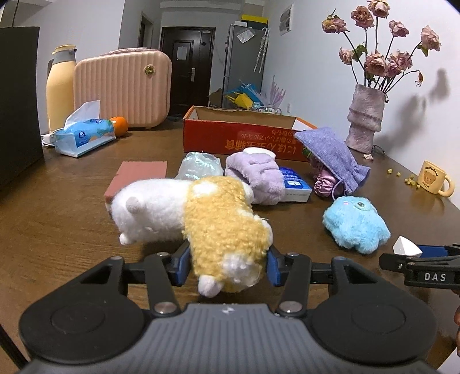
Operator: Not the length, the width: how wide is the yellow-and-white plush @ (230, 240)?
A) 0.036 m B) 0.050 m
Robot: B) 0.050 m
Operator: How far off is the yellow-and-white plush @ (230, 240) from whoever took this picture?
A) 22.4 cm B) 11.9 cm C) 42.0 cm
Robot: B) 11.9 cm
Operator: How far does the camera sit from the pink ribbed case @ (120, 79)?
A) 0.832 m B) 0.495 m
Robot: B) 0.495 m
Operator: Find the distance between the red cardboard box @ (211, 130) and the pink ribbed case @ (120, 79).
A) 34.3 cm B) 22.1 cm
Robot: A) 34.3 cm
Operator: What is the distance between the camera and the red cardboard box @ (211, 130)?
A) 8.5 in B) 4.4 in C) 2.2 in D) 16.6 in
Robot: D) 16.6 in
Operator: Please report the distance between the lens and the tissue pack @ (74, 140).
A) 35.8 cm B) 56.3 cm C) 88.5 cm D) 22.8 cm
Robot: A) 35.8 cm
